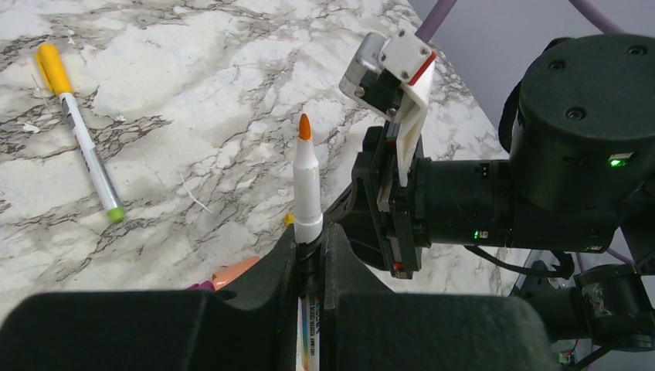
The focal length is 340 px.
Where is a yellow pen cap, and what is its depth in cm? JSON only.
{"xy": [49, 61], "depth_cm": 24.4}
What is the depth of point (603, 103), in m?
0.12
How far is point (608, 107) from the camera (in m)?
0.12
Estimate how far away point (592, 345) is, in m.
0.50
